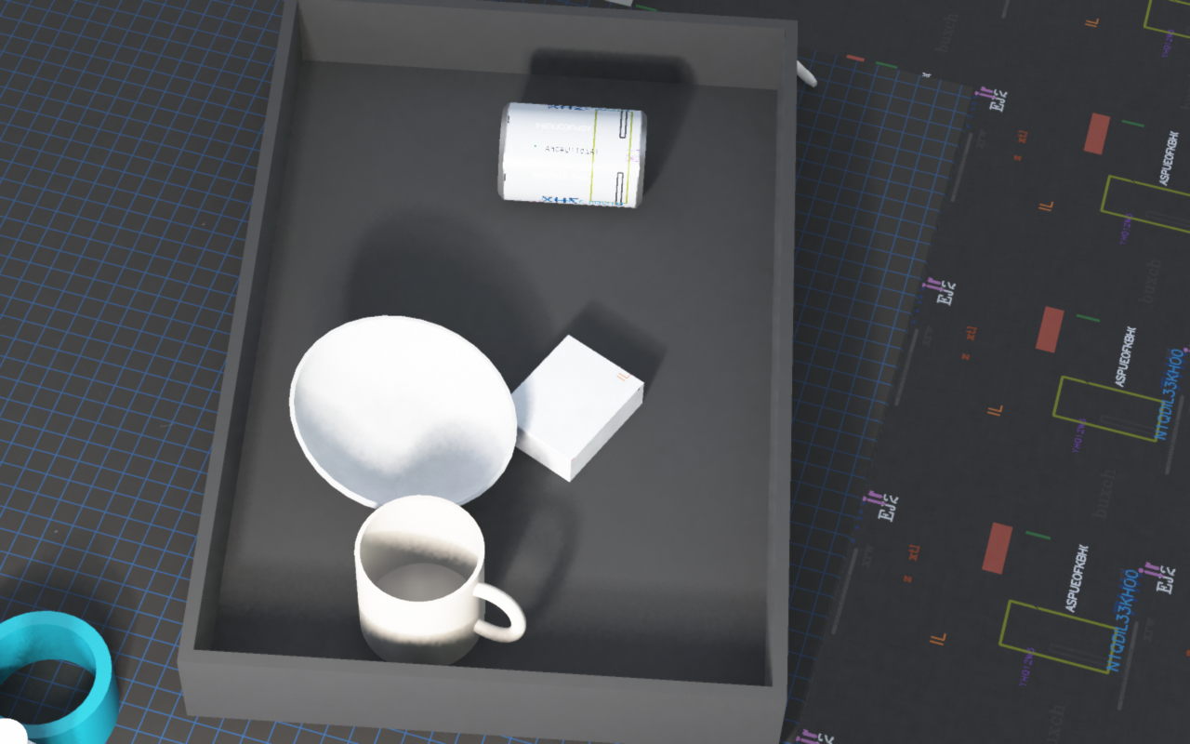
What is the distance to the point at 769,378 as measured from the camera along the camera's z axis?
6.624 feet

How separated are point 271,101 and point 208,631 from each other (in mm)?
434

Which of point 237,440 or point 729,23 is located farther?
point 729,23

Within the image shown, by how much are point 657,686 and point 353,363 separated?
34.2 centimetres

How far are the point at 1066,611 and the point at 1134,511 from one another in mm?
158

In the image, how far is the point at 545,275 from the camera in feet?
6.781

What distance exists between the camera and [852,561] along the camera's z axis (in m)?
3.013

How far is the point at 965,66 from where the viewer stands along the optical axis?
343.9 centimetres

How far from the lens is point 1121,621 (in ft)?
9.776

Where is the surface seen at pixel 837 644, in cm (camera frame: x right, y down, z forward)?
(26.2, 29.4, 295.2)

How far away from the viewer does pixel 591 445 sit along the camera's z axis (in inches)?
77.09

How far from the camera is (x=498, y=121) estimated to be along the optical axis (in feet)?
7.065

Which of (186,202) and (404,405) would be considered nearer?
(404,405)

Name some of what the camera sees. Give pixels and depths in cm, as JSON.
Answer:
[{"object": "mug", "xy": [426, 568], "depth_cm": 191.0}, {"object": "can", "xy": [572, 154], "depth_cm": 205.1}]

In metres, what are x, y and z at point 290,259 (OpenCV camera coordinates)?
(-0.231, -0.086, 2.068)

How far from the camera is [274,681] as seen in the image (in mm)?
1799

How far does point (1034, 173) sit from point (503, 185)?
4.654 feet

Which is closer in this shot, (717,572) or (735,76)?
(717,572)
